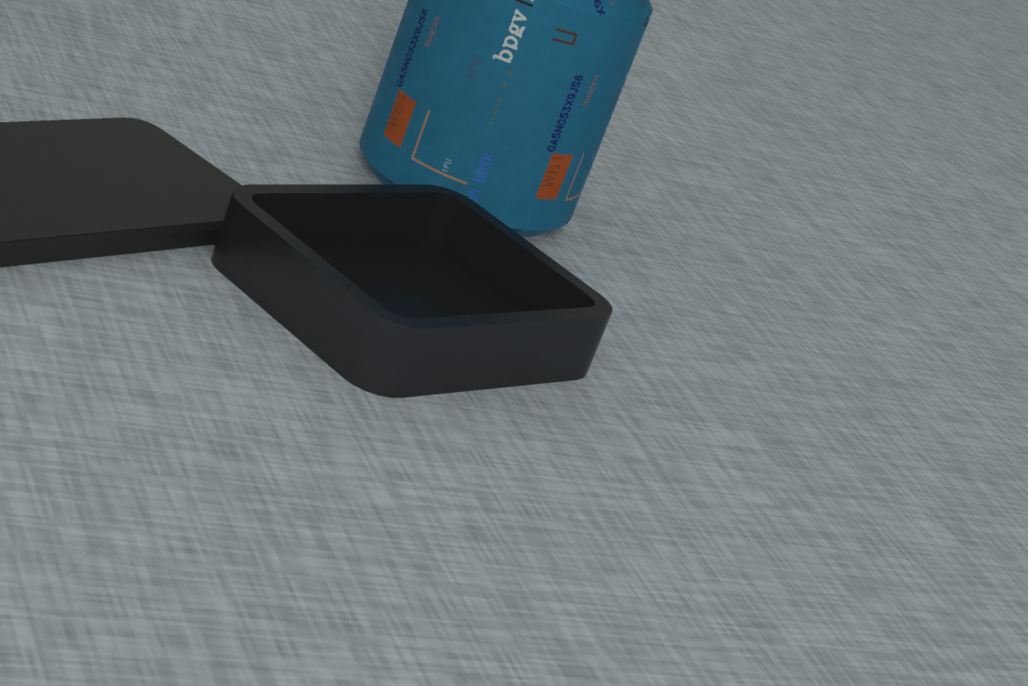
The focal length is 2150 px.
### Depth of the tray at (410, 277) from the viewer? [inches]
I'd say 27.3 inches.

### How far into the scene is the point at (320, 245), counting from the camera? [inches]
Looks like 27.1 inches.

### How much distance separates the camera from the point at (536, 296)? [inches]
Depth: 27.3 inches.

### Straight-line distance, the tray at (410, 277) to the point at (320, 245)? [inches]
roughly 1.2 inches

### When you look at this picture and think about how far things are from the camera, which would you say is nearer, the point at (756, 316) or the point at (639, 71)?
The point at (756, 316) is nearer.

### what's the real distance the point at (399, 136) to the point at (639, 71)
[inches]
Looks like 11.8 inches.

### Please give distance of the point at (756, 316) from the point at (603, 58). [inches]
Roughly 4.5 inches in a straight line.

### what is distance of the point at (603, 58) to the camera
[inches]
About 29.1 inches.

